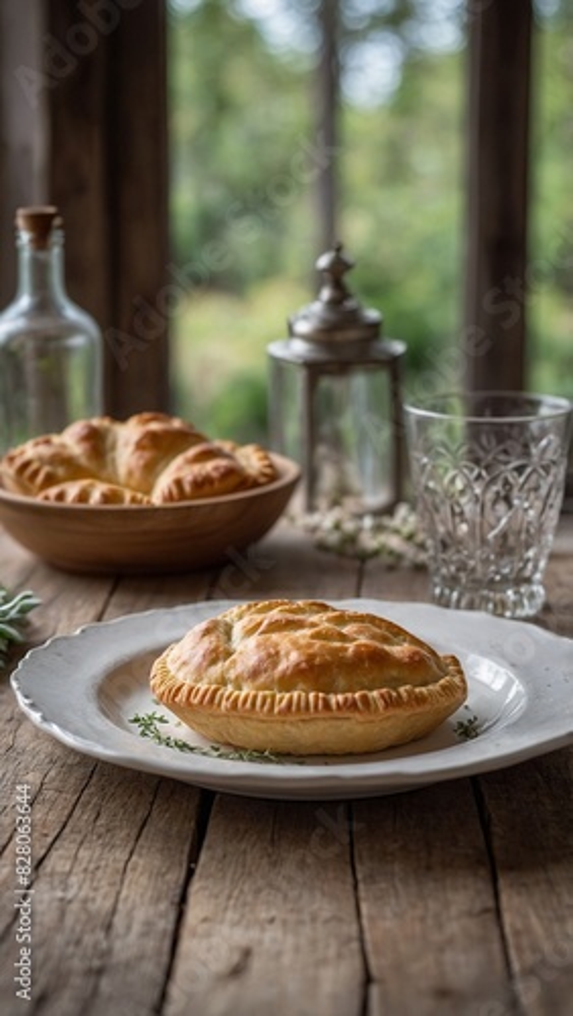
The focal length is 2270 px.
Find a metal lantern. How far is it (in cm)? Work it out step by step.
Pixel: (338, 399)
Edges: (324, 255), (350, 511)
Apparent size = sqrt((350 - 324)^2 + (511 - 255)^2) = 257 px
True size ≈ 18.7 cm
Depth = focal length * true size / apparent size = 2270 * 18.7 / 257 = 165.2 cm
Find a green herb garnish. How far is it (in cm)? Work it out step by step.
Pixel: (192, 748)
Edges: (131, 722), (283, 765)
Apparent size = sqrt((283 - 131)^2 + (765 - 722)^2) = 158 px
True size ≈ 7.9 cm
Depth = focal length * true size / apparent size = 2270 * 7.9 / 158 = 113.5 cm
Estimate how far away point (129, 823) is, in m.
1.069
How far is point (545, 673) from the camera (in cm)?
118.1
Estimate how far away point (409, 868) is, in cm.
102.0
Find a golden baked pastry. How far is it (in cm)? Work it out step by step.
Pixel: (305, 681)
Edges: (151, 673), (464, 689)
Apparent size = sqrt((464 - 151)^2 + (689 - 673)^2) = 313 px
True size ≈ 14.9 cm
Depth = focal length * true size / apparent size = 2270 * 14.9 / 313 = 108.1 cm
